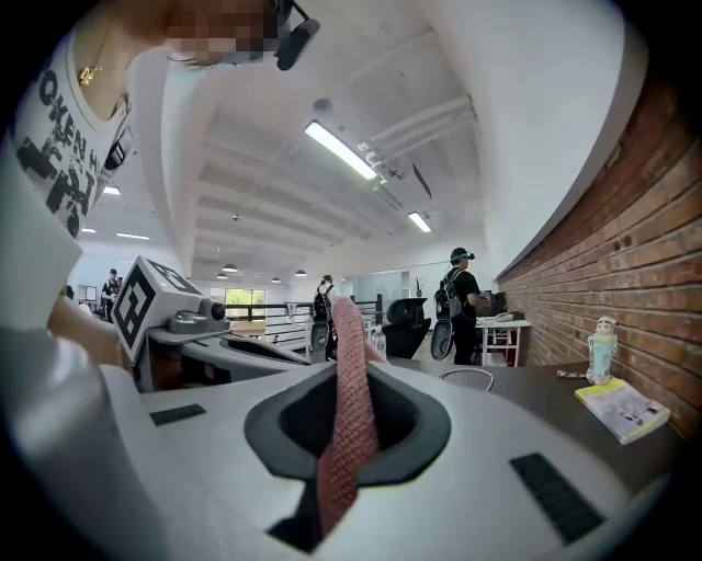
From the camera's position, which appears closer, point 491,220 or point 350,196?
point 491,220

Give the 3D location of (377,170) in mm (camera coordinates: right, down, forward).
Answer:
(347, -1503, 2039)

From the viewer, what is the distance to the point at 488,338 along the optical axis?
1.513 m

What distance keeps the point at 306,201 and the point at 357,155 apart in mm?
2231

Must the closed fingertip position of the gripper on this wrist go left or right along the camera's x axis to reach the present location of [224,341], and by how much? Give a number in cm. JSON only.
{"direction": "left", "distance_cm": 11.0}

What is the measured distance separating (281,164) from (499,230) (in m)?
3.624

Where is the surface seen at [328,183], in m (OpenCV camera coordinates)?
(-0.489, -1.912, 3.034)

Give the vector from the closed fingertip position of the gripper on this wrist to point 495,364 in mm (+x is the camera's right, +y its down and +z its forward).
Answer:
(1651, 942, 1319)

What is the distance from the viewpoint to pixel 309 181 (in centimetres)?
293.4

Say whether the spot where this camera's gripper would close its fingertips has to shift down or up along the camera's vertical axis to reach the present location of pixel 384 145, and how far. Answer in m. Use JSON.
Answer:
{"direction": "up", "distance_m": 1.627}

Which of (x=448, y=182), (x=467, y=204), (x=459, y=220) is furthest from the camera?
(x=459, y=220)

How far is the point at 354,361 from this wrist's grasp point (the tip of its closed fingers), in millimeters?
22

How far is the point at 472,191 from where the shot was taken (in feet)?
9.144

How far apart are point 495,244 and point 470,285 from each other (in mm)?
1693

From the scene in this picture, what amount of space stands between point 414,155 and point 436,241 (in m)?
3.282

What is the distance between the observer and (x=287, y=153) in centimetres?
215.8

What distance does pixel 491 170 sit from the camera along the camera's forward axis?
1.357 meters

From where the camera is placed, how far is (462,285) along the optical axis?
1607mm

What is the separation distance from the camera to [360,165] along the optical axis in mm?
2030

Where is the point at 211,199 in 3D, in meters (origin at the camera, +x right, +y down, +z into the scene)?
(-3.247, -1.803, 2.880)

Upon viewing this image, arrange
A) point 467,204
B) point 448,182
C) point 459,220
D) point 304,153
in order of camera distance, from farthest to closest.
point 459,220 > point 467,204 > point 448,182 > point 304,153

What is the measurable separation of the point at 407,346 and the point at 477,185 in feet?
11.474

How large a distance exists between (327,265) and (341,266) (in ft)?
1.696

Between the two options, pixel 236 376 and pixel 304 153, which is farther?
pixel 304 153

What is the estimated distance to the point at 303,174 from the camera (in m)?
2.715

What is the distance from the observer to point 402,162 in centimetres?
218.0
